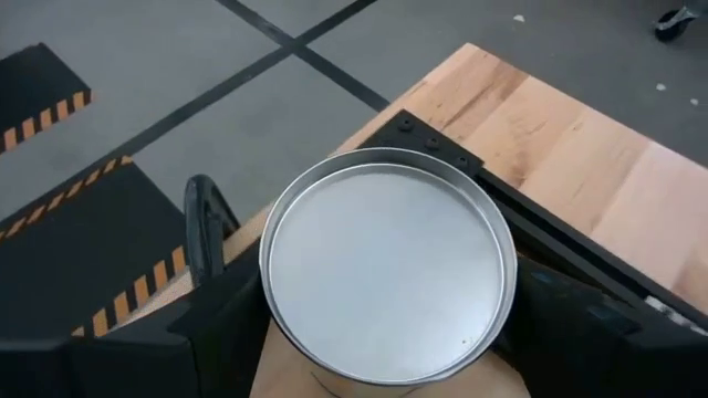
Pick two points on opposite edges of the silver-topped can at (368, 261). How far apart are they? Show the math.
True size ≈ 6.5 cm
Endpoints: (262, 238), (514, 294)
Size in the image = sqrt((514 - 262)^2 + (294 - 238)^2) = 258 px
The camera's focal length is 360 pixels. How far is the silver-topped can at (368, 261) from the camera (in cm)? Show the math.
Depth = focal length * true size / size in the image = 360 * 6.5 / 258 = 9.1 cm
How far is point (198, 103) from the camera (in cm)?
107.5
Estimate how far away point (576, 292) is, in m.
0.08
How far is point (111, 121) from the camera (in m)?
1.05
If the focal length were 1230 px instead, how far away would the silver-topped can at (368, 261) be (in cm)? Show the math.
Depth = focal length * true size / size in the image = 1230 * 6.5 / 258 = 31.0 cm
